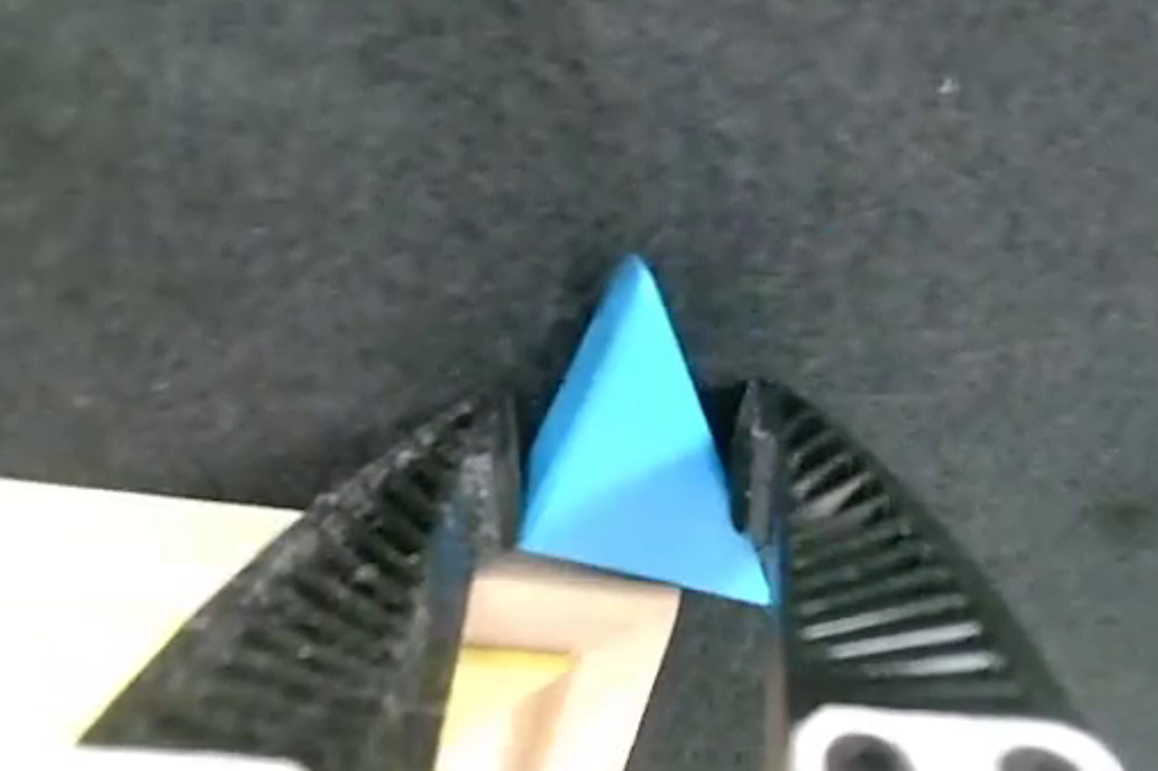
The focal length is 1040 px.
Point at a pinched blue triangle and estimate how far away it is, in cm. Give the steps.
Pixel: (635, 447)
Endpoints: (525, 496), (707, 427)
Apparent size = √((707 - 525)² + (496 - 427)²) = 195 px
Real size ≈ 2.3 cm
Distance = focal length · real size / apparent size = 1040 · 2.3 / 195 = 12.3 cm
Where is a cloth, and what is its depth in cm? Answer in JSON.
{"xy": [898, 33], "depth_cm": 11.6}
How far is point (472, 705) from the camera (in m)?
0.14
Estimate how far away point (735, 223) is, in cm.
12.1
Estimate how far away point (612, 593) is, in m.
0.13
